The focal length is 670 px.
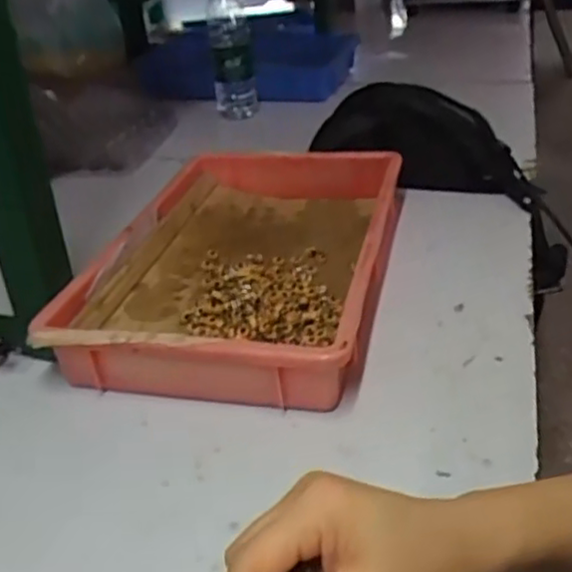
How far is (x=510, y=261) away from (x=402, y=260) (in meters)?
0.11

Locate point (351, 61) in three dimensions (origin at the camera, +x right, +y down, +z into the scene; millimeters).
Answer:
(127, -436, 1286)

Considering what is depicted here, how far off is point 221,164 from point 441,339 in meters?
0.36

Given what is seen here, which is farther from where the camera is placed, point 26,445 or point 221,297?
point 221,297

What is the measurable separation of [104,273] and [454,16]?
1401 mm

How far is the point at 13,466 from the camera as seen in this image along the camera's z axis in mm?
487

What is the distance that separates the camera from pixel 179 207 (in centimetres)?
73.0

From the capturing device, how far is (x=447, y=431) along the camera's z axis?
1.519ft

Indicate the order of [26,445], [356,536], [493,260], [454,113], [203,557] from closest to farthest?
[356,536] → [203,557] → [26,445] → [493,260] → [454,113]

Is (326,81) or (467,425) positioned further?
(326,81)

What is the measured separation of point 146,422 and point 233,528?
119 mm

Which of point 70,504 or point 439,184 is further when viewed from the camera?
point 439,184

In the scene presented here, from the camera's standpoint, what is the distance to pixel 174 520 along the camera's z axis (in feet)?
1.39

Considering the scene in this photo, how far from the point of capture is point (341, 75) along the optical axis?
4.055 ft

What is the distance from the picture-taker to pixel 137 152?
957 mm

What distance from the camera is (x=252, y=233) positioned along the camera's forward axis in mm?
736

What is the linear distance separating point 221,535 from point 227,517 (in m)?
0.01

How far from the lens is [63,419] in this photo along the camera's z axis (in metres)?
0.52

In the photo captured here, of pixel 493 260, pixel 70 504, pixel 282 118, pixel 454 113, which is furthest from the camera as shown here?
pixel 282 118

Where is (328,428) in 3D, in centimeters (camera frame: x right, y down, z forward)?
(3.0, 10.0, 47.6)

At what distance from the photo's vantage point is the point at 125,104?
4.160 ft

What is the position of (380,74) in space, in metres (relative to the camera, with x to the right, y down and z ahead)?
(0.197, -0.443, 1.388)

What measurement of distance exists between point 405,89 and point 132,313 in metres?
0.38
